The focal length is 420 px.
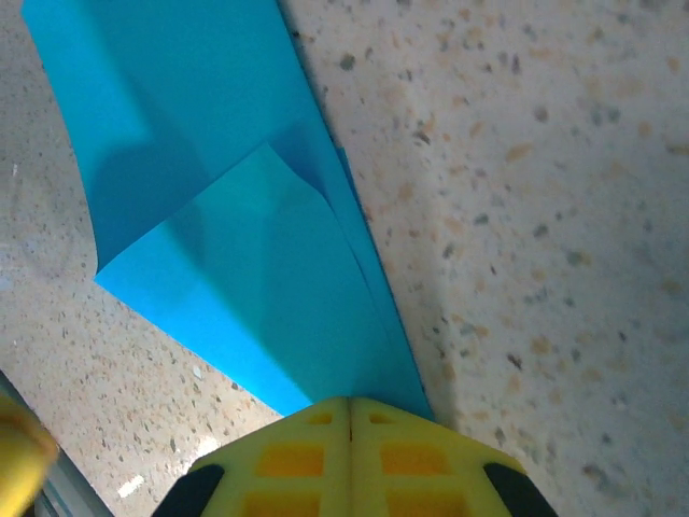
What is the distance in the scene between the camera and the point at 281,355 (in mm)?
99

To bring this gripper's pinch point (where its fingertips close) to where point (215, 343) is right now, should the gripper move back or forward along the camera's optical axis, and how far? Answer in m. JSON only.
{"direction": "forward", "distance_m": 0.020}

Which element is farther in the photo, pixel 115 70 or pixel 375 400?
pixel 115 70

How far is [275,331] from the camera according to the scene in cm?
9.9

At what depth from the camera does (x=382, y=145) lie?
0.08 meters

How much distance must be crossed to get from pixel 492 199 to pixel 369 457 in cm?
4.7

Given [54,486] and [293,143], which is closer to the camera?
[293,143]

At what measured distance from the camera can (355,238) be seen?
3.45 inches

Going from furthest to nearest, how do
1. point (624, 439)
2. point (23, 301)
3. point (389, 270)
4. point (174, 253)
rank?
point (23, 301), point (174, 253), point (389, 270), point (624, 439)

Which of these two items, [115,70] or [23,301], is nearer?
[115,70]

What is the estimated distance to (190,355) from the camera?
0.14 meters

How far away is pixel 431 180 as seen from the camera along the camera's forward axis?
0.08m

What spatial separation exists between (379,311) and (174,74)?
0.08 m

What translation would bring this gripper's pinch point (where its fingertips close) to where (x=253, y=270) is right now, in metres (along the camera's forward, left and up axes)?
(0.006, 0.023, 0.033)

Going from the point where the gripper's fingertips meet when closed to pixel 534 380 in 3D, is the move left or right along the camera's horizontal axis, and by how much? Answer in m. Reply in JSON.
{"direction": "right", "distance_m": 0.030}

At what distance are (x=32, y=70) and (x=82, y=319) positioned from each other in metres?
0.12

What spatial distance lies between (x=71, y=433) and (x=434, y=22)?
245 millimetres

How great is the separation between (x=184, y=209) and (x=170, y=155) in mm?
19

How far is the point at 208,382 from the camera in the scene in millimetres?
131

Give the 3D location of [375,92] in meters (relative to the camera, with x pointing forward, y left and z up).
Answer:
(0.084, -0.006, 0.034)

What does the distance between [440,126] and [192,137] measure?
0.217ft

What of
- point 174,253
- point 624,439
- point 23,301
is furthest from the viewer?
point 23,301

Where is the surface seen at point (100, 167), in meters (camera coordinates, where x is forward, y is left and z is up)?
(0.137, 0.080, 0.031)

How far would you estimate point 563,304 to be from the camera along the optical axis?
0.07 meters

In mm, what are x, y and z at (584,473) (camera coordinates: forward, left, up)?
(67, -38, -34)

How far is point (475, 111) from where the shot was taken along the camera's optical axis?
0.07 metres

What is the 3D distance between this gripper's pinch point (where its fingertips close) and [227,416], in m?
0.05
